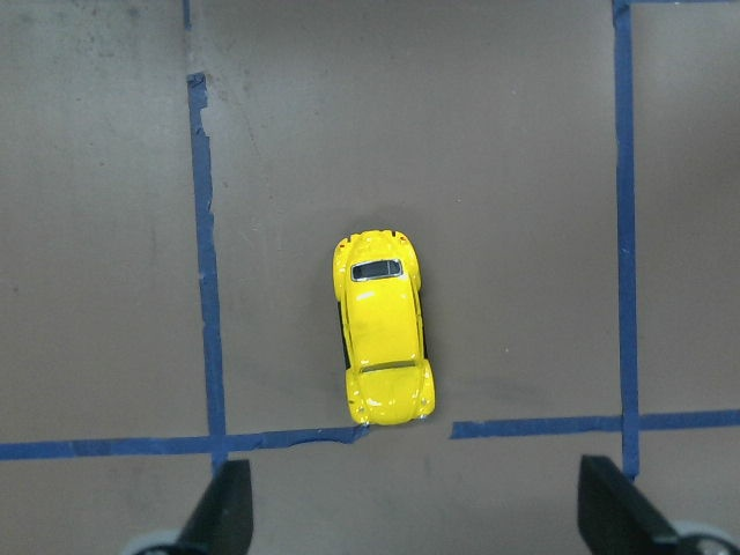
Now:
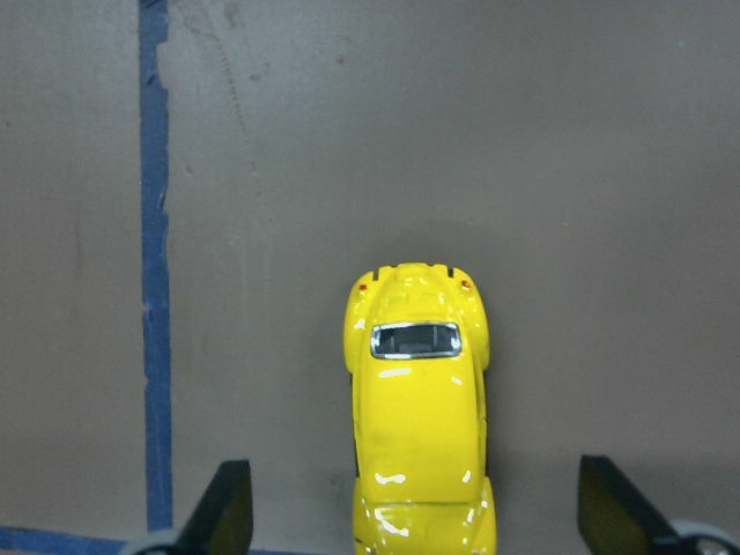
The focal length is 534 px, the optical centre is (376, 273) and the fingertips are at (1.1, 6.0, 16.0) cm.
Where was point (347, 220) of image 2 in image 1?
[328, 209]
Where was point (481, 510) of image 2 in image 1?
[424, 377]
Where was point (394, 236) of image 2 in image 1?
[358, 216]
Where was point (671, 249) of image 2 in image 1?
[520, 210]
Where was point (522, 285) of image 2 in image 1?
[436, 239]
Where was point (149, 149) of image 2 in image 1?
[199, 174]
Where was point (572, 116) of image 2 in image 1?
[456, 137]
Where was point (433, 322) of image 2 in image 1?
[385, 259]
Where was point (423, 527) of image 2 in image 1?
[390, 384]
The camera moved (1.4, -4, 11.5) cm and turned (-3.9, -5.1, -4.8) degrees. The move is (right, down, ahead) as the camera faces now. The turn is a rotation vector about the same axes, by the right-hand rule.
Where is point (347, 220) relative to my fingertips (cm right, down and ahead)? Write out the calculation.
In image 1: (328, 209)
Lens distortion: small
With the camera's turn undone = (328, 209) rotated by (3.9, 5.1, 4.8) degrees = (382, 170)
Disparity in y = 170 - 220 = -50 px
Pixels from centre = 170 - 273 = -103 px
Depth = (focal length * move down - pixels from centre * move ahead) / disparity = (534 * (-4) - (-103) * 11.5) / (-50) = (-2136 - (-1184.5)) / (-50) = -951.5 / (-50) = 19.0 cm
Right of the camera = (x - centre x) * depth / focal length = (347 - 376) * 19.0 / 534 = -1.0 cm
Down from the camera = (y - centre y) * depth / focal length = (220 - 273) * 19.0 / 534 = -1.9 cm
From the fingertips = (right, down, depth) - fingertips = (-1.0, -1.9, 19.0) - (1.1, 6.0, 16.0) = (-2.1, -7.9, 3.0) cm
Would the fingertips close on that exact spot? no
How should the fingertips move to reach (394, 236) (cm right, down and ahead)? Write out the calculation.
In image 1: (358, 216)
Lens distortion: small
With the camera's turn undone = (358, 216) rotated by (3.9, 5.1, 4.8) degrees = (412, 180)
Disparity in y = 180 - 236 = -56 px
Pixels from centre = 180 - 273 = -93 px
Depth = (focal length * move down - pixels from centre * move ahead) / disparity = (534 * (-4) - (-93) * 11.5) / (-56) = (-2136 - (-1069.5)) / (-56) = -1066.5 / (-56) = 19.0 cm
Right of the camera = (x - centre x) * depth / focal length = (394 - 376) * 19.0 / 534 = 0.6 cm
Down from the camera = (y - centre y) * depth / focal length = (236 - 273) * 19.0 / 534 = -1.3 cm
From the fingertips = (right, down, depth) - fingertips = (0.6, -1.3, 19.0) - (1.1, 6.0, 16.0) = (-0.5, -7.3, 3.0) cm
Would the fingertips close on that exact spot? no
